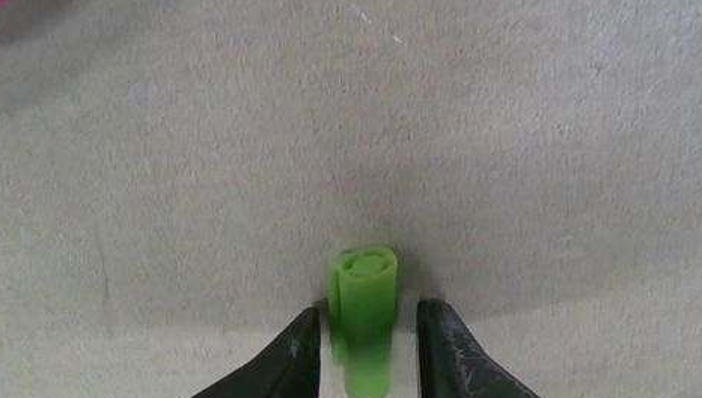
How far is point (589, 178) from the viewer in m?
0.126

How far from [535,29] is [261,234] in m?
0.069

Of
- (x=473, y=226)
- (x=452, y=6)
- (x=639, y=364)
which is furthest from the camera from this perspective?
(x=639, y=364)

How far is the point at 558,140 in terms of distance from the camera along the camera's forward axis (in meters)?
0.122

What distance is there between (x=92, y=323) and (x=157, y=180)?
0.151ft

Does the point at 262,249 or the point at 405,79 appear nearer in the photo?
the point at 405,79

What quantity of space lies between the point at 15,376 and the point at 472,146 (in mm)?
128

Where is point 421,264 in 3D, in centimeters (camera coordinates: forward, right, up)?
(14.1, 1.6, -1.4)

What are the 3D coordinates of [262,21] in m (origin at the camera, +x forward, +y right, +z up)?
(0.113, -0.015, 0.030)

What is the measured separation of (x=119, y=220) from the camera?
139mm

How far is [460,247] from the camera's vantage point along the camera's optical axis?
13.8 cm

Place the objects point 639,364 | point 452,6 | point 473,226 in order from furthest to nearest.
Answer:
point 639,364, point 473,226, point 452,6

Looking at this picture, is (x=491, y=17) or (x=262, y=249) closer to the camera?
(x=491, y=17)

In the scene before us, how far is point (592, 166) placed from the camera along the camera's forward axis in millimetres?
125

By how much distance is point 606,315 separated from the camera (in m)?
0.147

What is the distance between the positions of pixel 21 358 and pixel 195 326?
0.150ft

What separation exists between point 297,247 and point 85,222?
0.145 ft

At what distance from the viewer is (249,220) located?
0.137 metres

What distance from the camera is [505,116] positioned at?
12.0 cm

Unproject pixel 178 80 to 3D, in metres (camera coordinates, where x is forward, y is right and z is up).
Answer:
(0.121, -0.031, 0.021)

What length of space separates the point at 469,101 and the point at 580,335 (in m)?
0.069

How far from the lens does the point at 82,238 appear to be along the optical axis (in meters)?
0.143

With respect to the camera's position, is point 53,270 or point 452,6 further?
point 53,270
